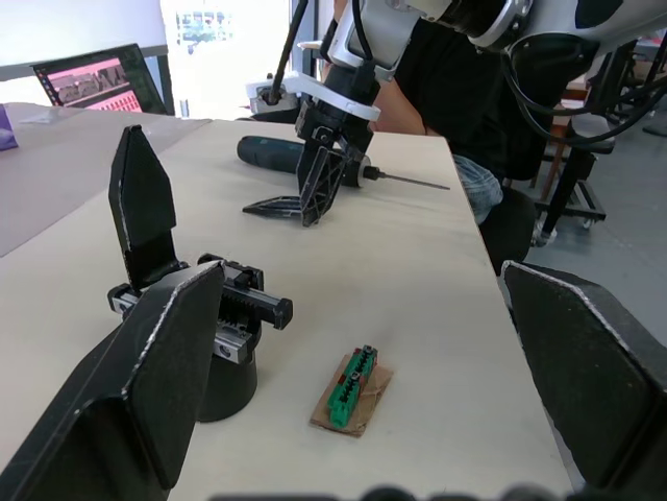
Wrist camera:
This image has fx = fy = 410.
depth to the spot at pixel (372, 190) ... 47.3 centimetres
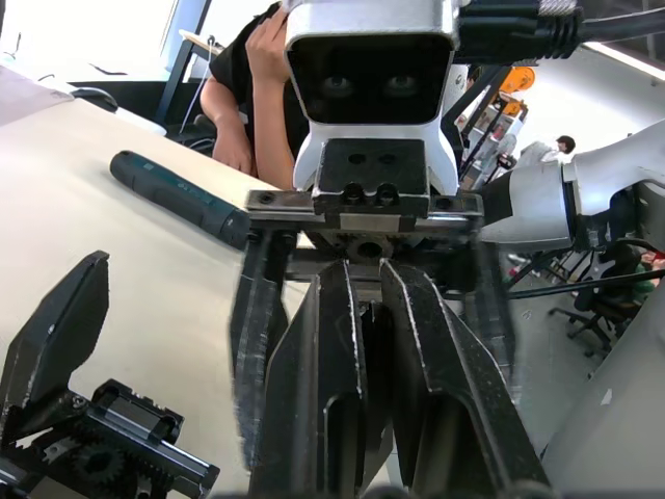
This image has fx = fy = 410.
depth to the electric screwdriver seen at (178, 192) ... 43.5 centimetres
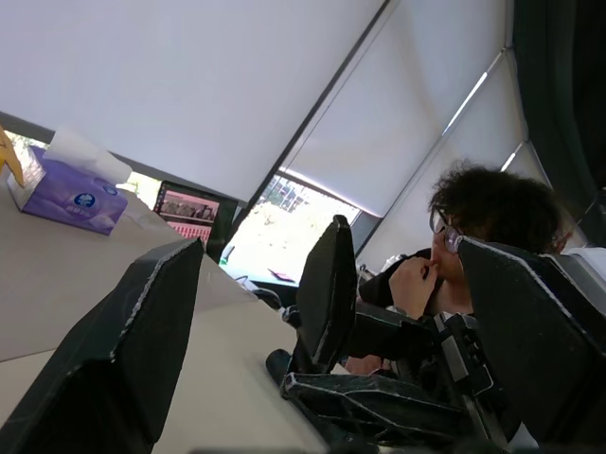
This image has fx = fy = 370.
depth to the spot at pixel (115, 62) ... 73.2 centimetres
